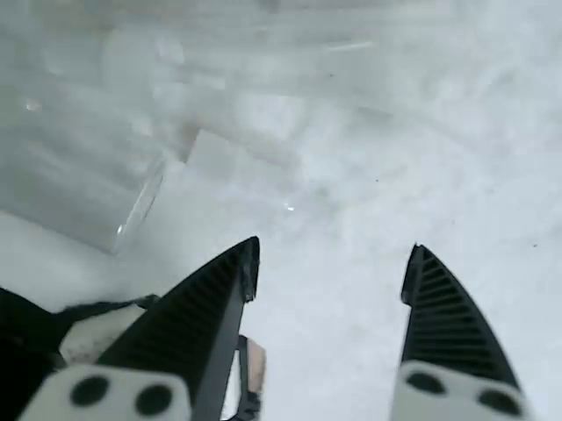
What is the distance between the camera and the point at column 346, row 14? Close to 12.0 centimetres.
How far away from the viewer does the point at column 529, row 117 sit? The point at column 529, row 117 sits about 13.2 centimetres away.
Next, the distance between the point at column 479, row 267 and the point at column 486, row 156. About 5.2 centimetres.
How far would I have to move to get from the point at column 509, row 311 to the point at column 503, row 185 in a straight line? Approximately 6.9 centimetres.
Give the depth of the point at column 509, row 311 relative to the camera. 18.0 centimetres.
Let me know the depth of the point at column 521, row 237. 15.6 centimetres, roughly.
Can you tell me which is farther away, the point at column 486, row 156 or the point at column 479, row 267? The point at column 479, row 267 lies farther out.
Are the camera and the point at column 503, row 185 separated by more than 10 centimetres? Yes.
